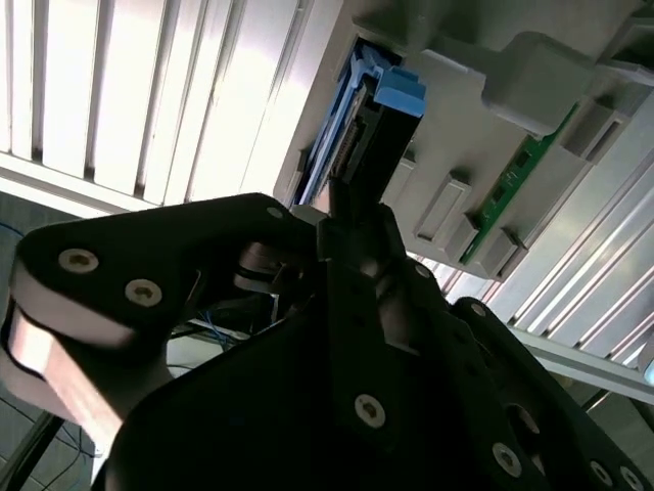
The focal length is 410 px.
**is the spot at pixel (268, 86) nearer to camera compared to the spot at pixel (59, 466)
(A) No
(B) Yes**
(B) Yes

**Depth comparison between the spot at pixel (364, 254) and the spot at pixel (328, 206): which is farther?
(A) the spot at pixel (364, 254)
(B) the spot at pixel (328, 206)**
(B) the spot at pixel (328, 206)

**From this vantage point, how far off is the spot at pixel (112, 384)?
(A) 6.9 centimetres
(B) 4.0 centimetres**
(A) 6.9 centimetres

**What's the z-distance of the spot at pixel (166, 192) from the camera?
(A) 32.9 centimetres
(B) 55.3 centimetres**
(A) 32.9 centimetres

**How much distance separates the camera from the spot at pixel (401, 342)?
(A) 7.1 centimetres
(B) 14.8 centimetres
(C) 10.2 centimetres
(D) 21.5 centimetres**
(C) 10.2 centimetres

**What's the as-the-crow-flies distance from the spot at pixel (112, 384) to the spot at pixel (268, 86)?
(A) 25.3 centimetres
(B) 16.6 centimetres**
(A) 25.3 centimetres

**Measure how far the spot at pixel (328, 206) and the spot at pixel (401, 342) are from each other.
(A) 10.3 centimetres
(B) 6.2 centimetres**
(B) 6.2 centimetres

